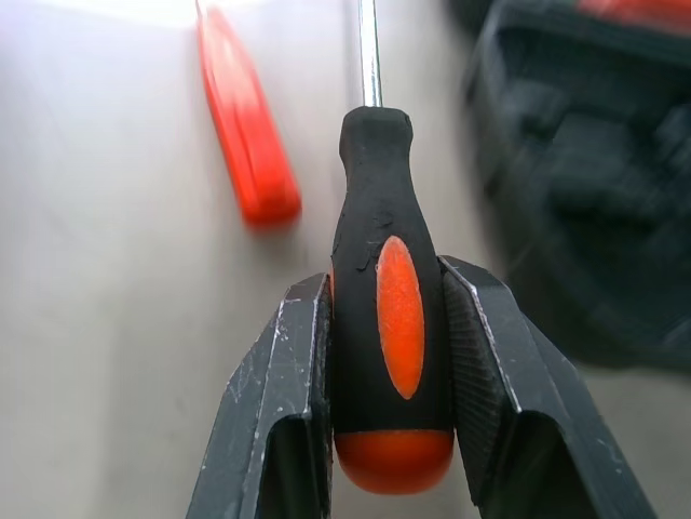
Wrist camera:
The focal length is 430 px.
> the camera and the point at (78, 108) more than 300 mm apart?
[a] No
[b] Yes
[a]
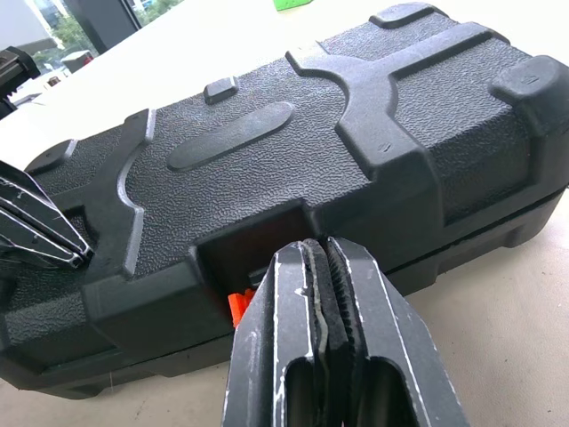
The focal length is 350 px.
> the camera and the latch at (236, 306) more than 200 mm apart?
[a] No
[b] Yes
[a]
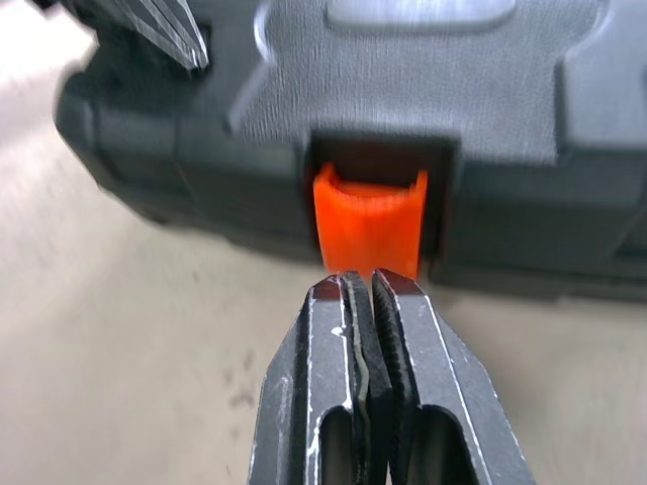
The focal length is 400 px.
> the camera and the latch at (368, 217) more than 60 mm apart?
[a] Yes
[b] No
[a]
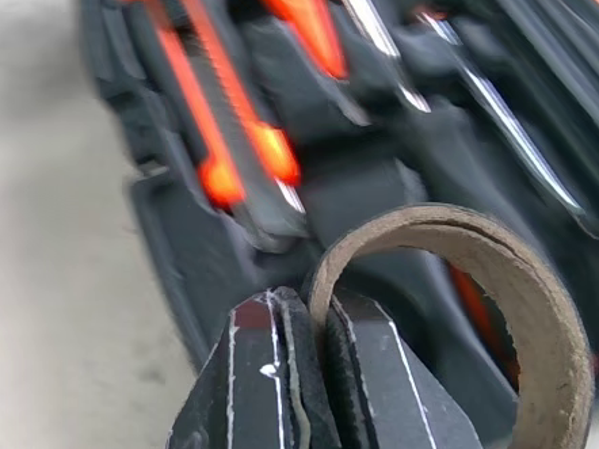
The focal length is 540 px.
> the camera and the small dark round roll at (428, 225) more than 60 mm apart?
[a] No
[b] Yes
[b]
